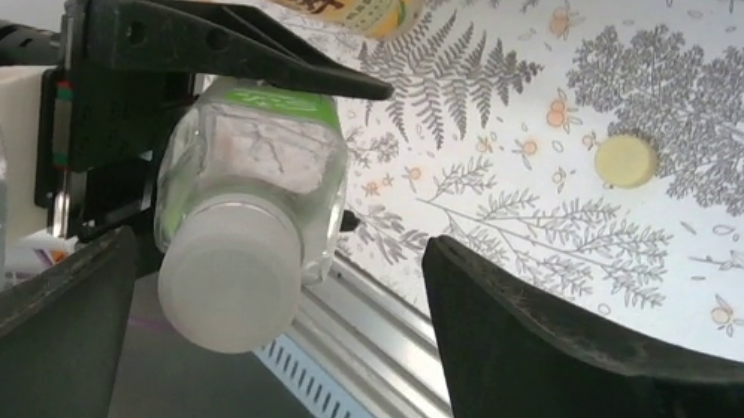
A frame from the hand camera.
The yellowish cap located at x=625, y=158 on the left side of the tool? no
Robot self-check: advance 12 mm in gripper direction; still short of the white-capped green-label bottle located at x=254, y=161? yes
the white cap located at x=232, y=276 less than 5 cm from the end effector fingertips yes
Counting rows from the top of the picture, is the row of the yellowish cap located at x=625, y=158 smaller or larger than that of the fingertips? smaller
